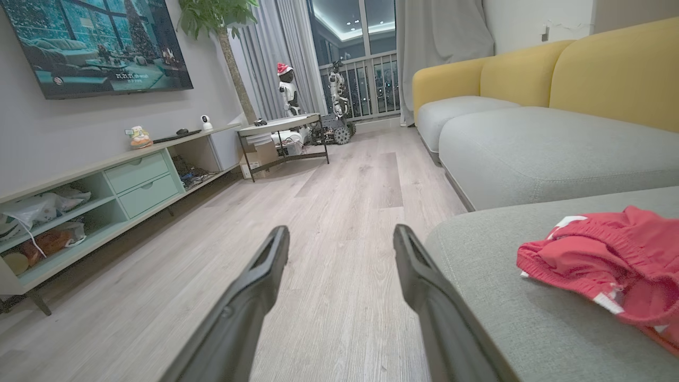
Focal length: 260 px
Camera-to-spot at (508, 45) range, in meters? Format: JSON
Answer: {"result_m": 2.49}
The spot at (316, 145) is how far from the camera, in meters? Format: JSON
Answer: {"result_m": 3.40}
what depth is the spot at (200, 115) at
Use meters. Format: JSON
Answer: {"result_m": 2.49}
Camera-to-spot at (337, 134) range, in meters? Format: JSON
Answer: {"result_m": 3.18}
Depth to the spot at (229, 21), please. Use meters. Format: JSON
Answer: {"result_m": 2.60}
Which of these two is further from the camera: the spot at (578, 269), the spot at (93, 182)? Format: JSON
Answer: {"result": "spot at (93, 182)"}
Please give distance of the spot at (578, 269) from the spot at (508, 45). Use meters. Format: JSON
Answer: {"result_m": 3.02}
